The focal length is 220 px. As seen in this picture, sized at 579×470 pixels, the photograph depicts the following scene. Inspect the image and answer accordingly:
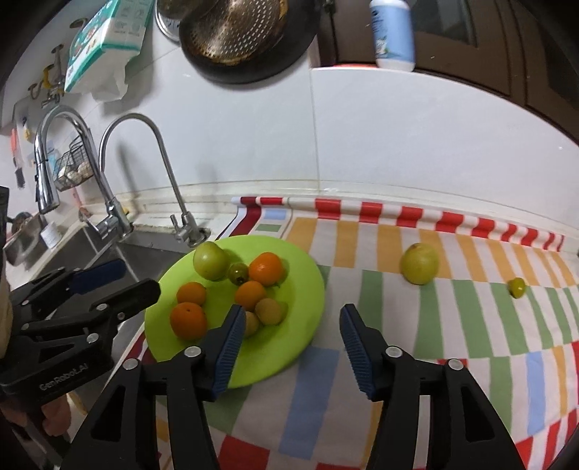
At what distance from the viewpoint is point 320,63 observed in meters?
0.275

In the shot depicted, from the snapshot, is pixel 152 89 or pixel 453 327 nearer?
pixel 453 327

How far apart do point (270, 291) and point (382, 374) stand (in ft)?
0.659

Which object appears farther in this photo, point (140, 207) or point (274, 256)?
point (140, 207)

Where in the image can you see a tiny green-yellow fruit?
[517,287]

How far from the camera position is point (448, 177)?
280 mm

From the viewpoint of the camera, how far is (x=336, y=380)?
0.174 metres

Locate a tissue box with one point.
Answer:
[104,39]

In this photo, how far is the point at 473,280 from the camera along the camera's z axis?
9.07 inches

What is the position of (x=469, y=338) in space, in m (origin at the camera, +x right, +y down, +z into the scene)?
(0.195, 0.099, 0.173)

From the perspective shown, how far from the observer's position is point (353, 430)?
0.438 ft

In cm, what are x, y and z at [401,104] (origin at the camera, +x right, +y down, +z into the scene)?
(15.2, -20.3, 23.8)

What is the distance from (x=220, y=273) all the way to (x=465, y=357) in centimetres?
30.3

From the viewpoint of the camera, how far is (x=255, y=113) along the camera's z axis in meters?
0.307

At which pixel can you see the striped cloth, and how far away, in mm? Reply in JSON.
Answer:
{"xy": [452, 325], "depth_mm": 191}

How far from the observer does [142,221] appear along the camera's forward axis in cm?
48.3

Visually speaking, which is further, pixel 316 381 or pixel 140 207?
pixel 140 207

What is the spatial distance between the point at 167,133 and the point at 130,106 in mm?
147

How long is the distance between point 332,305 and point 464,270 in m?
0.202

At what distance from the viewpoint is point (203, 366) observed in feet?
0.230
